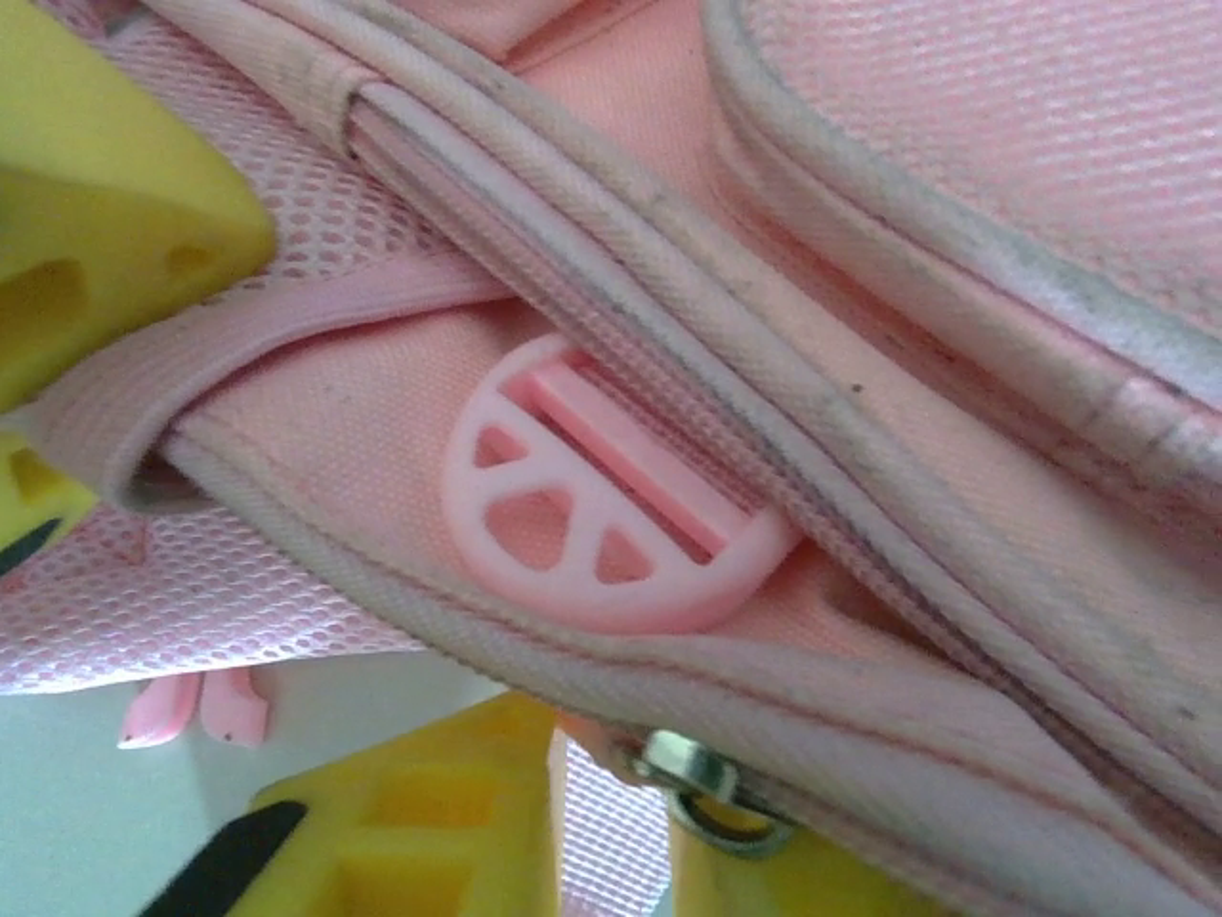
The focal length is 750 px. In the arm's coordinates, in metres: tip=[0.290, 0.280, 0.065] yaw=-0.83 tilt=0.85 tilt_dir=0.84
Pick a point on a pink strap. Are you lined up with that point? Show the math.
Pink strap: at (96, 425)
Where the gripper would land if lowered straight down: (617, 727)
Gap right in the image: about -0.041 m
Gap up in the image: about 0.023 m
Image right, in the arm's axes = (cos(yaw), sin(yaw)) = (cos(-0.83), sin(-0.83)) = (0.675, -0.738)
Image up, in the arm's axes = (-sin(yaw), cos(yaw)) = (0.738, 0.675)
Move = gap right * image right + gap up * image up = -0.041 * (0.675, -0.738) + 0.023 * (0.738, 0.675) = (-0.011, 0.046) m
Target = tip + move = (0.290, 0.280) + (-0.011, 0.046) = (0.279, 0.326) m
Distance to move = sqrt((-0.011)^2 + 0.046^2) = 0.047 m
Lined up (within 0.02 m)? 0.047 >= 0.02, so no
